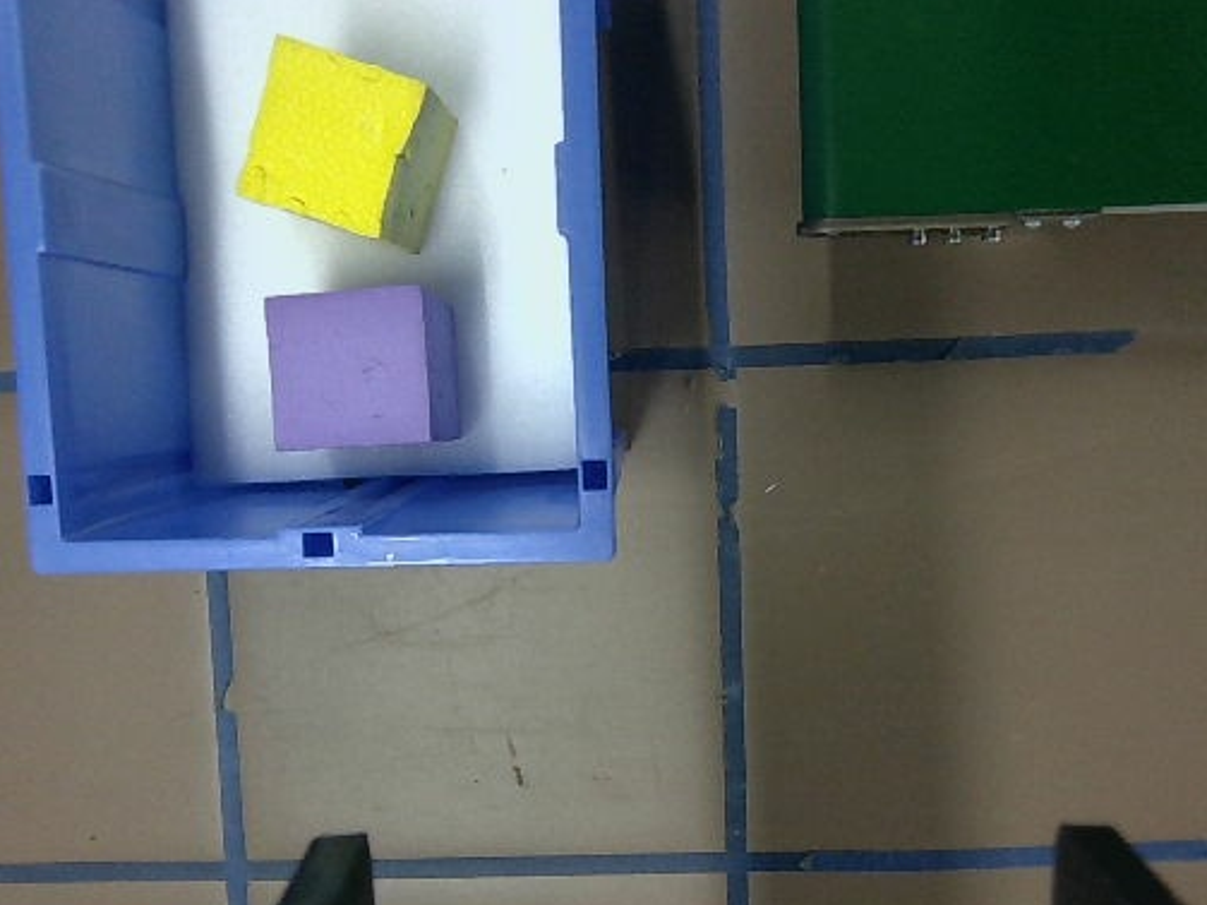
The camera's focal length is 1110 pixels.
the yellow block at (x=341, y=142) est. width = 3.0 inches
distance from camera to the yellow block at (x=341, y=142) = 16.0 inches
